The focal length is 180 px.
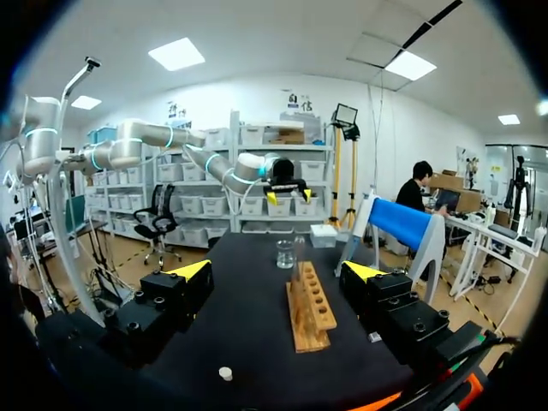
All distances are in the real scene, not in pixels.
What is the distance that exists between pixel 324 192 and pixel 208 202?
1.552 meters

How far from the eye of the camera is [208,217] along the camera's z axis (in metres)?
2.119

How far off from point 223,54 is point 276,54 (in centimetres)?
69.4

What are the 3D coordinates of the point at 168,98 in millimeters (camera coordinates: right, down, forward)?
(-1913, -1769, 2367)

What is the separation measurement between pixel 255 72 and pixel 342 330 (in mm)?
3008

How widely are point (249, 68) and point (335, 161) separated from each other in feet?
6.061

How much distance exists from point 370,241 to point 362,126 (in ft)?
5.829

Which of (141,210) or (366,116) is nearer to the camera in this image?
(141,210)

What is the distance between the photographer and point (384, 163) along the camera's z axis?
2.473 meters

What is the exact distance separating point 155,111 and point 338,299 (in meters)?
3.586

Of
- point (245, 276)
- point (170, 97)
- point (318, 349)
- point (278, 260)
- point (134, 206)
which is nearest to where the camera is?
point (318, 349)

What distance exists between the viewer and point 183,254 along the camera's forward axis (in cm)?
209.3

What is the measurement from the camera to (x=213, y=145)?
2038 mm

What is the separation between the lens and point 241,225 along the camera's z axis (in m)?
2.255

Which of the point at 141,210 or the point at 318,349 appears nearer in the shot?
the point at 318,349

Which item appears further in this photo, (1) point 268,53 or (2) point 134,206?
(2) point 134,206

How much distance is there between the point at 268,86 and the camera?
234.2 centimetres

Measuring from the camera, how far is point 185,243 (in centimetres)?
218.7

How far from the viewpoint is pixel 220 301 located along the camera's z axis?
0.406 meters

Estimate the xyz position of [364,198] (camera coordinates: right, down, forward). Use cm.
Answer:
(23.0, -0.5, 44.3)

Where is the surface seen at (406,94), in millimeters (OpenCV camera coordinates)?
(2360, -1936, 2257)

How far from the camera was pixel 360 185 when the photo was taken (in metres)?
2.518

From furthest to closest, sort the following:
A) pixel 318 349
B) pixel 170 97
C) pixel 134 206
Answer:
pixel 170 97, pixel 134 206, pixel 318 349
